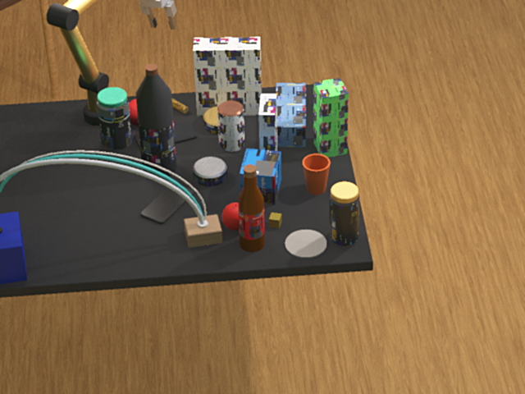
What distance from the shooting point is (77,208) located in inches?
144.40

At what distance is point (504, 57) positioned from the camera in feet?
17.041

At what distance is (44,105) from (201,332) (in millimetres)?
771

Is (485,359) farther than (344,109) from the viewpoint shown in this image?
Yes

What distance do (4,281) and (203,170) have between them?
1.920 ft

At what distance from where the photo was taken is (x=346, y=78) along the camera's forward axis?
5113mm

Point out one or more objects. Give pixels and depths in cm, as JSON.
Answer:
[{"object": "jar", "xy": [114, 118], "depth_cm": 377.2}, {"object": "coaster", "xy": [305, 244], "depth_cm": 354.2}]

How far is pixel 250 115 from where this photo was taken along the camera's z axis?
12.951 ft

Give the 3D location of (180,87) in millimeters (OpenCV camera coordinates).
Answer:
(-279, -375, 5090)

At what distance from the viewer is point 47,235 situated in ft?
11.783

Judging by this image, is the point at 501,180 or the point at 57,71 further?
the point at 57,71

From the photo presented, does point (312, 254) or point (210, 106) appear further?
point (210, 106)

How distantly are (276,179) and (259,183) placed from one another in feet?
0.141

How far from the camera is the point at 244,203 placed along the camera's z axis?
3.442m

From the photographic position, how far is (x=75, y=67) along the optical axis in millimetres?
5193

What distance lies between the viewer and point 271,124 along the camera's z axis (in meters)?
3.649

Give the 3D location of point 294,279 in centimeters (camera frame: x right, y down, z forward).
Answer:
(9.5, 24.1, 433.7)

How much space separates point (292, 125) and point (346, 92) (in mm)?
187
